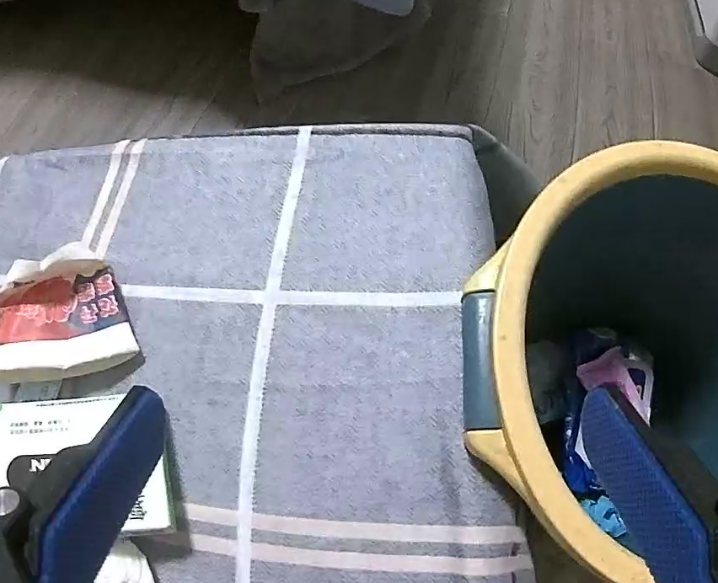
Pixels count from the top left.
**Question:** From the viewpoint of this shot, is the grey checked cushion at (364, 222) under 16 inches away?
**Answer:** Yes

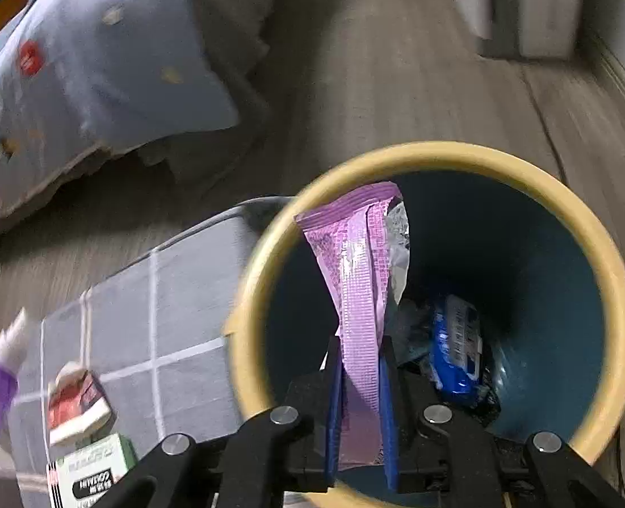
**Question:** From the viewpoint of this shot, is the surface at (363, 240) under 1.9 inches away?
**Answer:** No

